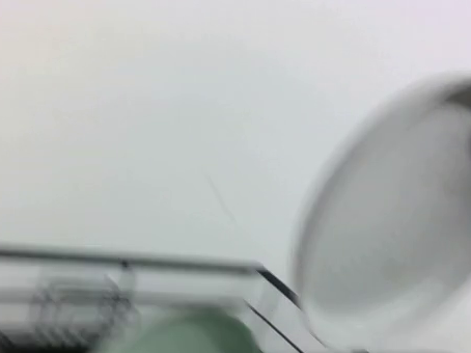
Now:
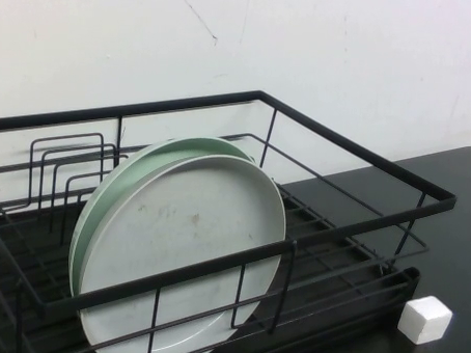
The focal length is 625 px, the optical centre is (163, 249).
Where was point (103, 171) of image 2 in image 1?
[106, 315]
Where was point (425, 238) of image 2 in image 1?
out of view
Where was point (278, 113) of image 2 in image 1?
[276, 291]
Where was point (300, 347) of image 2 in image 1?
out of view
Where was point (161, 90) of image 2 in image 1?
[175, 252]
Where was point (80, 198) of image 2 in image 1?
[79, 336]
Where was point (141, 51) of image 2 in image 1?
[165, 216]
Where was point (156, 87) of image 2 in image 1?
[171, 248]
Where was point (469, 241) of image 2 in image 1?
out of view
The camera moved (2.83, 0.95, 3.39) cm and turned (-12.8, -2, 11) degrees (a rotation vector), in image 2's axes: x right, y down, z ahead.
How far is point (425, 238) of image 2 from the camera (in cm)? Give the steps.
Match in image 1: out of view, so can't triangulate
Depth by eye ≈ 77.9 cm
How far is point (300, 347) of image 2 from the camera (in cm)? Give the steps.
Match in image 1: out of view, so can't triangulate
Depth by eye ≈ 58.0 cm
